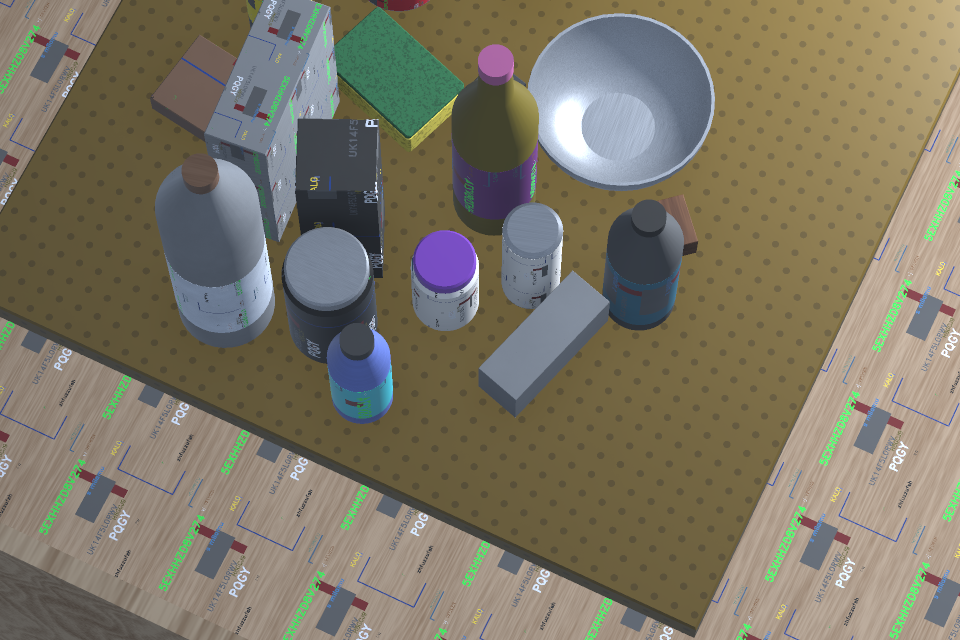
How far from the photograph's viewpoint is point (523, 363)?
9.655 feet

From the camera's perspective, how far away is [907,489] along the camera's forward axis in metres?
3.82

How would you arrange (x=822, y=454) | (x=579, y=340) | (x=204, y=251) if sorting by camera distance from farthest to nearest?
(x=822, y=454)
(x=579, y=340)
(x=204, y=251)

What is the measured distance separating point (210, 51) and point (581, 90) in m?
0.34

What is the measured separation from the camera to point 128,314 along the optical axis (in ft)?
9.88

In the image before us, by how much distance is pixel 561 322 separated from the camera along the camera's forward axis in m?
2.96

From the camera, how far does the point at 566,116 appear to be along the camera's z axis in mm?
3070

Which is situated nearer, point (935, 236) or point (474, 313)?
point (474, 313)

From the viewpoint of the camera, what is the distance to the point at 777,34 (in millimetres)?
3107

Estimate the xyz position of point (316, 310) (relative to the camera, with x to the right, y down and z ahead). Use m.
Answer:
(-0.141, -0.008, 2.871)

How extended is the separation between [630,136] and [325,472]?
89.2cm

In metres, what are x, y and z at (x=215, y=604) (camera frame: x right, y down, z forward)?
(-0.301, 0.323, 3.773)

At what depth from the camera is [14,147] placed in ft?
13.01

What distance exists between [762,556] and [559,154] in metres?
0.90

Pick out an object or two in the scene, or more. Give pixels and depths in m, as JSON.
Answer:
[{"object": "sponge", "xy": [395, 79], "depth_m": 3.050}, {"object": "bowl", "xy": [621, 101], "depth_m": 3.079}]

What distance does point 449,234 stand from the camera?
2921 mm

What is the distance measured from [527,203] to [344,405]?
0.795 ft

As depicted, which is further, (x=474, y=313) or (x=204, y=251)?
(x=474, y=313)
